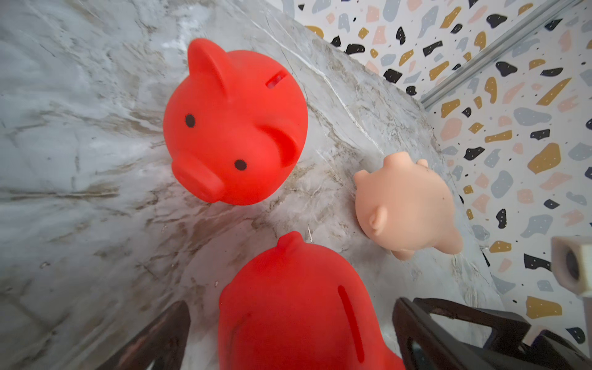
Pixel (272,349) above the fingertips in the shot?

No.

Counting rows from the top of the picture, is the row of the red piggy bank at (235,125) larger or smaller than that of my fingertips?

The row number is smaller for the red piggy bank at (235,125).

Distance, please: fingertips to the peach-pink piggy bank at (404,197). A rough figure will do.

roughly 7 inches

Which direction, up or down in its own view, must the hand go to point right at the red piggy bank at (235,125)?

I'd say up.

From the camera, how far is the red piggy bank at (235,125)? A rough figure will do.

5 inches, roughly.

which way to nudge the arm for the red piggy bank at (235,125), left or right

Left, judging by the image.

